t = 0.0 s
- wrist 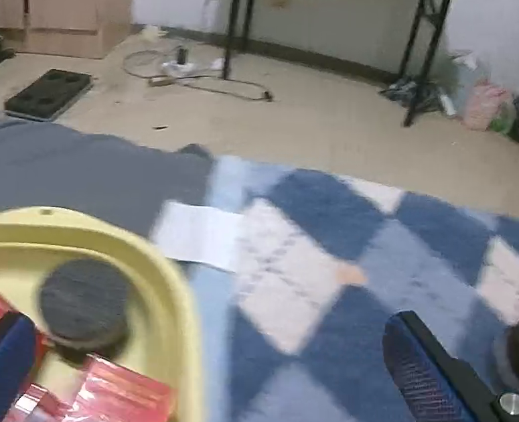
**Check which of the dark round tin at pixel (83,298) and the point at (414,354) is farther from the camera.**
dark round tin at pixel (83,298)

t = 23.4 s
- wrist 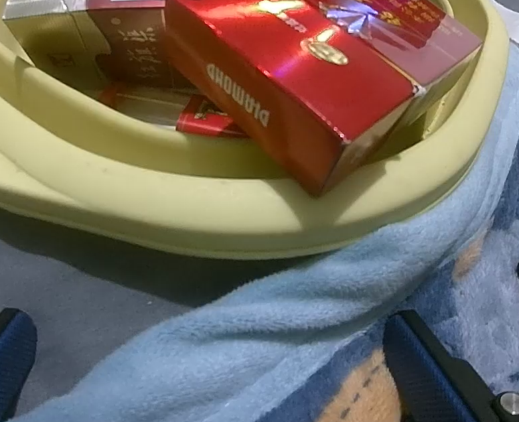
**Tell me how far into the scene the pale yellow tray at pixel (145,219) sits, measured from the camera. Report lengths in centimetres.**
8.8

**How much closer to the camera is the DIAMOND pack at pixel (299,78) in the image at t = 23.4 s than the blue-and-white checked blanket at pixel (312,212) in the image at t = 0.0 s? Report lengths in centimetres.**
34.1

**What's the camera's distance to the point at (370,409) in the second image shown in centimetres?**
9.6

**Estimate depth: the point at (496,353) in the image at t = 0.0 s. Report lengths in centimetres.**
32.1

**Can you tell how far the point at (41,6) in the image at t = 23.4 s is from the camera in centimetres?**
10.2

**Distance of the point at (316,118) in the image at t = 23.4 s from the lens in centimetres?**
7.6

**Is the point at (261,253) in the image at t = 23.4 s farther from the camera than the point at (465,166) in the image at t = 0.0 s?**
Nope.

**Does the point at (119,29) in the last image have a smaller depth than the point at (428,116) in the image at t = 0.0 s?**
Yep.

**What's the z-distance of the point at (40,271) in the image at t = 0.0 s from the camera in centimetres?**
30.1

